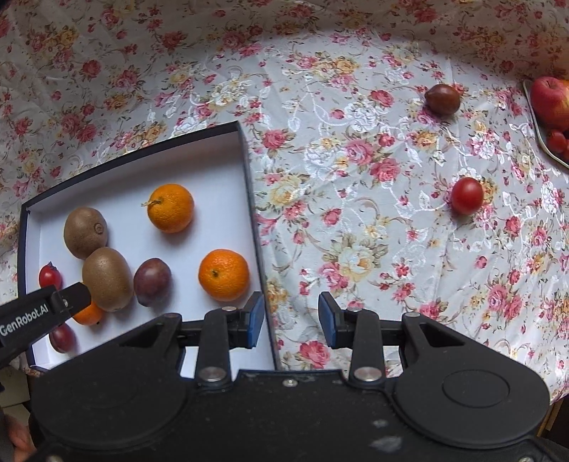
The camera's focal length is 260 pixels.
How far off is the dark plum at pixel (442, 99) from whoever took this picture? ~20.9 centimeters
What depth does the camera see the floral cloth at pixel (355, 199) at? ~21.7 centimeters
By what amount is the point at (518, 226) deeper than the point at (429, 333)? ~12.3 centimeters
Tell me the distance from the viewpoint to the point at (294, 269). ~20.6 centimeters
How far away from the viewer does the point at (511, 297) sit? ~18.7 centimeters
How far back from the lens is the point at (399, 212)? ~21.2 centimeters
is the point at (260, 139) further away than 53 centimeters from cam
(Y/N) N
What's the distance to the point at (258, 222) from the camera position? ~21.9 centimeters
